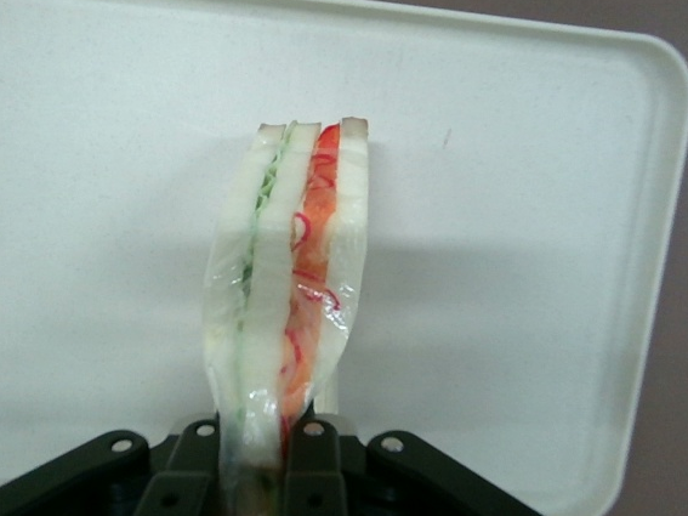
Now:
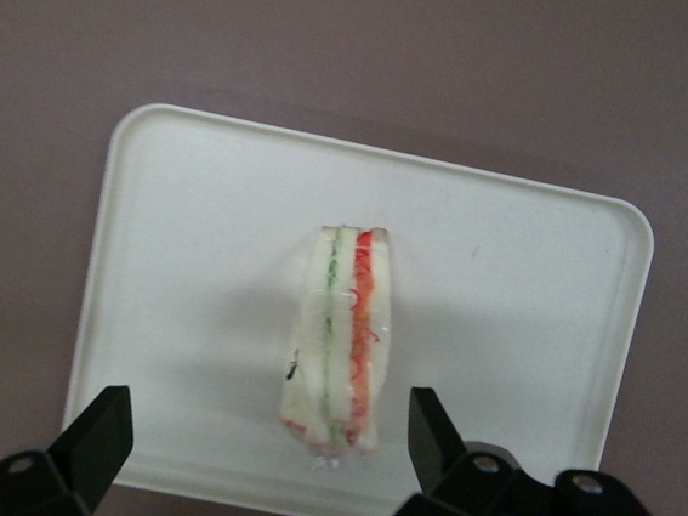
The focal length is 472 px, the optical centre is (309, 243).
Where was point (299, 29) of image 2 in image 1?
out of view
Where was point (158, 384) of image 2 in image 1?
[24, 380]
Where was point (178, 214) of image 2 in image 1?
[7, 130]
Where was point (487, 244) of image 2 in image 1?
[464, 125]
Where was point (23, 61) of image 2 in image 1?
out of view
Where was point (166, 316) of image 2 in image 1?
[18, 283]
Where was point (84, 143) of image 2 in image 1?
out of view
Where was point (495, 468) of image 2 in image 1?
on the gripper
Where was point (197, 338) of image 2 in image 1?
[68, 308]
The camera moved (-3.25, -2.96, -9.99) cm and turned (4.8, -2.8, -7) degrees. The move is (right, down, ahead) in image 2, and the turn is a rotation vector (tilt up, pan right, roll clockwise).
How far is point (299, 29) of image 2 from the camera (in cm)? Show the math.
Match in image 1: out of view, so can't triangulate
Depth: about 32.3 cm
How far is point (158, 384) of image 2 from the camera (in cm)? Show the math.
Match in image 1: (24, 380)
Lens distortion: small
Without the rotation = (24, 380) rotated by (-4.8, 2.8, 7) degrees = (31, 385)
Parallax in x = 31 - 158 = -127 px
Pixels from centre = 31 - 309 = -278 px
Depth = (focal length * move right - pixels from centre * move ahead) / parallax = (472 * (-3.25) - (-278) * (-9.99)) / (-127) = (-1534 - 2777.22) / (-127) = -4311.22 / (-127) = 33.9 cm
